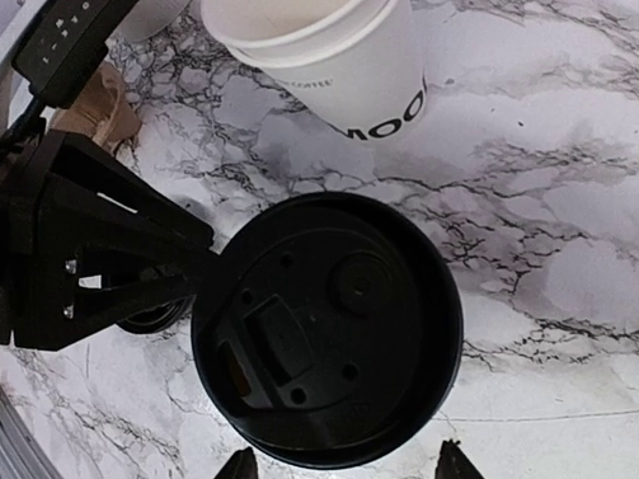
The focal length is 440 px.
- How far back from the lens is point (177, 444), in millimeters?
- 272 millimeters.
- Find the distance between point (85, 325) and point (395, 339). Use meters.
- 0.116 meters.
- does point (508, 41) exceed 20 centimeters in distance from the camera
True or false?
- True.
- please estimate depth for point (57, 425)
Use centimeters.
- 32.8 centimeters.
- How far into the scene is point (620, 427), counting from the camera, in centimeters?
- 17.2 centimeters.
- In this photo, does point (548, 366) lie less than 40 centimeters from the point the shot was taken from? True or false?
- True.
